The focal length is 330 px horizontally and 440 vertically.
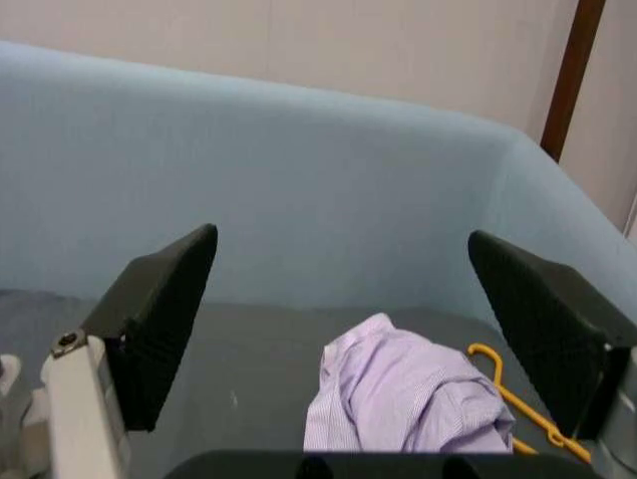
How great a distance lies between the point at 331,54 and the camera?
742mm

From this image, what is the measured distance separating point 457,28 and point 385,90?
0.643 ft

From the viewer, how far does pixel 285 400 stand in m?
0.470

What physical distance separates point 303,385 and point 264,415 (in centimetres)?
7.6

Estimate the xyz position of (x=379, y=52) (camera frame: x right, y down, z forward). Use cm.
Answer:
(14.1, -32.4, 75.2)

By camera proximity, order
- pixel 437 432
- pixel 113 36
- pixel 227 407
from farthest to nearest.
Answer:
pixel 113 36 → pixel 227 407 → pixel 437 432

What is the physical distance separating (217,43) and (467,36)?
1.898 feet

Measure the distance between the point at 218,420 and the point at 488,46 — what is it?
83.3cm

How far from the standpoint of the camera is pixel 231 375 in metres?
0.495

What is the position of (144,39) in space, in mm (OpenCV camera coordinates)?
(-371, -320, 687)

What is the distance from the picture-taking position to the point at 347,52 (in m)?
0.744

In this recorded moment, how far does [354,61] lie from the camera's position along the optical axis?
2.464 feet

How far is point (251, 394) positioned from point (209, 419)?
2.55 inches

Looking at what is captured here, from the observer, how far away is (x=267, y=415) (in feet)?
1.454

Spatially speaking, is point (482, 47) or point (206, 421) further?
point (482, 47)

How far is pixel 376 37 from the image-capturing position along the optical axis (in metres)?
0.743

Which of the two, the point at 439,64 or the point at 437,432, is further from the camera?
the point at 439,64

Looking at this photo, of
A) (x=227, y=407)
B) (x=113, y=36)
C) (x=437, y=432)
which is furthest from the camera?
(x=113, y=36)

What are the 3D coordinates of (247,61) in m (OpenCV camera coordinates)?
(-0.159, -0.296, 0.721)

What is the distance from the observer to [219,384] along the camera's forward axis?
47.7 centimetres

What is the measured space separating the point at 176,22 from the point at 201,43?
5.9cm

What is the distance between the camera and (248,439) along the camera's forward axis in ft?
1.338

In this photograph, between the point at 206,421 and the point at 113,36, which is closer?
the point at 206,421
